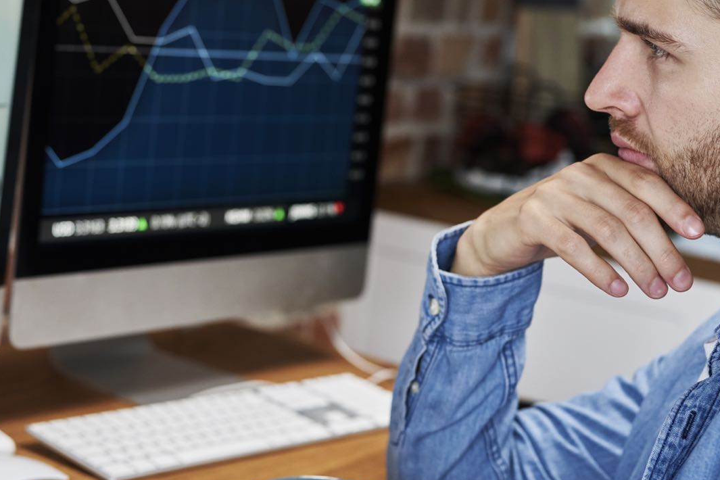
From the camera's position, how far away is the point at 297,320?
2211 millimetres

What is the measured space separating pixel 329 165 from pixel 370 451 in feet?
1.29

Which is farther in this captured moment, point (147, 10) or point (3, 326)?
point (3, 326)

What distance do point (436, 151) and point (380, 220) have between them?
40cm

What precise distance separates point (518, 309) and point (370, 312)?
1067 millimetres

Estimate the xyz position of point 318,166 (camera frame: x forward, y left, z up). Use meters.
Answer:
(1.58, 0.05, 0.09)

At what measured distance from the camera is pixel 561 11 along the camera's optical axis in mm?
2742

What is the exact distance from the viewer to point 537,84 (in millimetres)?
2603

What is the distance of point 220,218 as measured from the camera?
4.83 ft

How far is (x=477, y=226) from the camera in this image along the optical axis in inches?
46.5

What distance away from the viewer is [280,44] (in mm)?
1481

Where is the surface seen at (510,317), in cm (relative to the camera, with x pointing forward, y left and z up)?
(118, -14, -7)

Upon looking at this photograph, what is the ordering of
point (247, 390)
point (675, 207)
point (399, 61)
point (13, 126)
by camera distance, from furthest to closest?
point (399, 61)
point (247, 390)
point (13, 126)
point (675, 207)

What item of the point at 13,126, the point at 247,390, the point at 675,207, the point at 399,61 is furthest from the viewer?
the point at 399,61

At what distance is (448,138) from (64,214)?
1.39m

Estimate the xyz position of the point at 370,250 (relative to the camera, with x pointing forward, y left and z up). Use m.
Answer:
(2.16, -0.02, -0.02)

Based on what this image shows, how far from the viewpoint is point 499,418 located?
1.19m

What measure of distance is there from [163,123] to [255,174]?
0.16 m

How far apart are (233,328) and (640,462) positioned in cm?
80

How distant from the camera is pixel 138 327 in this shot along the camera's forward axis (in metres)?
1.41

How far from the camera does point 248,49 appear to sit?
144cm

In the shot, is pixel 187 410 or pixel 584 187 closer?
pixel 584 187
